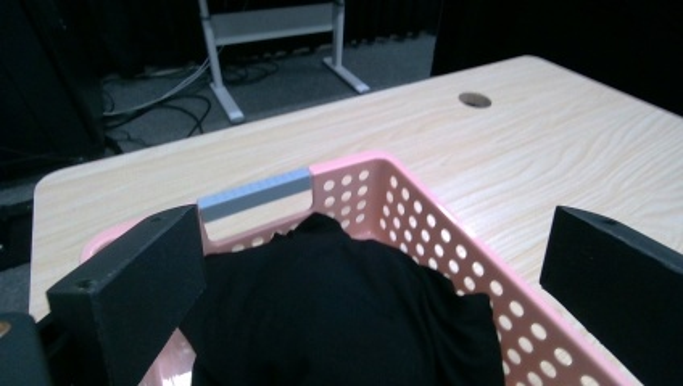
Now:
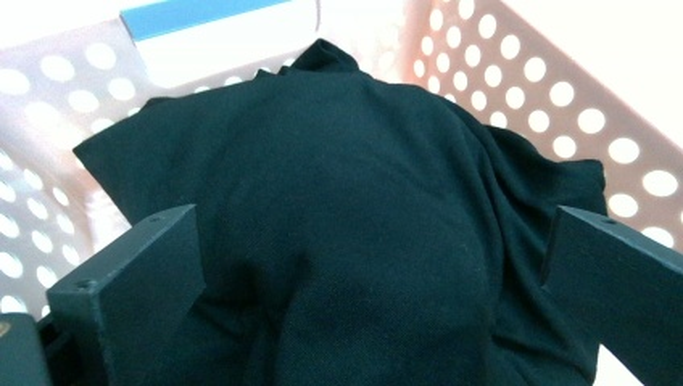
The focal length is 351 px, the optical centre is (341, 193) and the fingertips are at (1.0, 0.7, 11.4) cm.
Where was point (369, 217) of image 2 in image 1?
[344, 334]
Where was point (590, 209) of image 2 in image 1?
[483, 326]
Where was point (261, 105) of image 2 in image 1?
[277, 259]
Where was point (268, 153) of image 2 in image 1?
[282, 293]
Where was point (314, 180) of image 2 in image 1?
[310, 310]
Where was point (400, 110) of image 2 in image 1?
[365, 259]
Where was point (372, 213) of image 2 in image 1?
[346, 331]
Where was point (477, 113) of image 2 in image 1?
[420, 258]
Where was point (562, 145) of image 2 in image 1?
[468, 283]
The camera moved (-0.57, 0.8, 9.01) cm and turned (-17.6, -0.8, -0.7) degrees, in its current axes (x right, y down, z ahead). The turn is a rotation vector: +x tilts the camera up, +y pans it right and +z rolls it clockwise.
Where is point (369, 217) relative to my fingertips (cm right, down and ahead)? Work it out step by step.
Same point in image 1: (344, 334)
Lens distortion: small
With the camera's turn undone = (344, 334) rotated by (17.6, 0.8, 0.7) degrees = (348, 219)
Disparity in x = 348 − 369 = -21 px
Pixels from centre = 348 − 341 = 7 px
Depth = (focal length × move right − pixels from centre × move ahead) ÷ disparity = (351 × (-0.57) − 7 × 9.01) ÷ (-21) = (-200.07 − 63.07) ÷ (-21) = -263.14 ÷ (-21) = 12.5 cm
Right of the camera = (x − centre x) × depth ÷ focal length = (369 − 341) × 12.5 ÷ 351 = 1.0 cm
Down from the camera = (y − centre y) × depth ÷ focal length = (217 − 193) × 12.5 ÷ 351 = 0.9 cm
Offset = (right, down, depth) − fingertips = (1.0, 0.9, 12.5) − (1.0, 0.7, 11.4) = (0.0, 0.2, 1.1) cm
Between the fingers? maybe
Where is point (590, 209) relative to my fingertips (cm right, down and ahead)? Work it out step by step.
Same point in image 1: (483, 326)
Lens distortion: small
With the camera's turn undone = (483, 326) rotated by (17.6, 0.8, 0.7) degrees = (478, 214)
Disparity in x = 478 − 590 = -112 px
Pixels from centre = 478 − 341 = 137 px
Depth = (focal length × move right − pixels from centre × move ahead) ÷ disparity = (351 × (-0.57) − 137 × 9.01) ÷ (-112) = (-200.07 − 1234.37) ÷ (-112) = -1434.44 ÷ (-112) = 12.8 cm
Right of the camera = (x − centre x) × depth ÷ focal length = (590 − 341) × 12.8 ÷ 351 = 9.1 cm
Down from the camera = (y − centre y) × depth ÷ focal length = (209 − 193) × 12.8 ÷ 351 = 0.6 cm
Offset = (right, down, depth) − fingertips = (9.1, 0.6, 12.8) − (1.0, 0.7, 11.4) = (8.1, -0.1, 1.4) cm
Between the fingers? no
